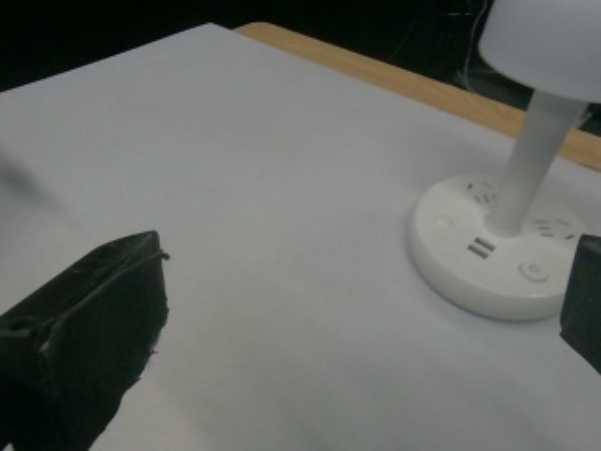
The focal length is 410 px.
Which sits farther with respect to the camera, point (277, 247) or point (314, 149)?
point (314, 149)

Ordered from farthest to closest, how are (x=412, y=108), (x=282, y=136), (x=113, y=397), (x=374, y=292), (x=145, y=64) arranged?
(x=145, y=64)
(x=412, y=108)
(x=282, y=136)
(x=374, y=292)
(x=113, y=397)

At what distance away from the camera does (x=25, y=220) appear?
32.7 centimetres

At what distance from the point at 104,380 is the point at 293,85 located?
451mm

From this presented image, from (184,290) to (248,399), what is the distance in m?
0.09

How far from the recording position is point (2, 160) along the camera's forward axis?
0.39 metres

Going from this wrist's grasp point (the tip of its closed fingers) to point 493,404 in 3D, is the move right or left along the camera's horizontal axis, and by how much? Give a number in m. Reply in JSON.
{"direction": "right", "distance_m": 0.089}

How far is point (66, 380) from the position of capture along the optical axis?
0.06m

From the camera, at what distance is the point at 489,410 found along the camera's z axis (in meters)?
0.21

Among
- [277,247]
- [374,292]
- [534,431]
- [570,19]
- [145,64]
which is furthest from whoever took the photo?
[145,64]

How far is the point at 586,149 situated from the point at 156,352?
1.462 feet

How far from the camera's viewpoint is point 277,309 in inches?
10.31

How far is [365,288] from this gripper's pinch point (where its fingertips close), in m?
0.17

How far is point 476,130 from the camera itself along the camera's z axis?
40.0cm

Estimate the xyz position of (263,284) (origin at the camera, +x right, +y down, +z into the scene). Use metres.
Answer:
(-0.024, 0.040, 0.276)

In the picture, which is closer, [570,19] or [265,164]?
[570,19]

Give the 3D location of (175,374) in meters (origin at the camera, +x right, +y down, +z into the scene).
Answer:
(-0.070, 0.084, 0.233)

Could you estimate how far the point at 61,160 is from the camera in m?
0.38

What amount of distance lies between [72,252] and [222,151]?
0.15 m

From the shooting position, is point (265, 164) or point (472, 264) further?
point (265, 164)

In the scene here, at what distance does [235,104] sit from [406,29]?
1399mm

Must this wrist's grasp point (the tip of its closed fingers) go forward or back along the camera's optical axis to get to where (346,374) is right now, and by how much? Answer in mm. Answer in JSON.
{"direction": "forward", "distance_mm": 117}

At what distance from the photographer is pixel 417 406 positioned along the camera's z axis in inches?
8.44

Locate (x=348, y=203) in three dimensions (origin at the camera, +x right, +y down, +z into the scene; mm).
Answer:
(39, -18, 329)

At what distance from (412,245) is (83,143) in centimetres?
32.6

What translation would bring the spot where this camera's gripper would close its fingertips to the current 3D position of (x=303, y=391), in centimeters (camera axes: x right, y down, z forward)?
(-1.3, 8.5, 11.2)

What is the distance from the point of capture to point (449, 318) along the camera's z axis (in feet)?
0.82
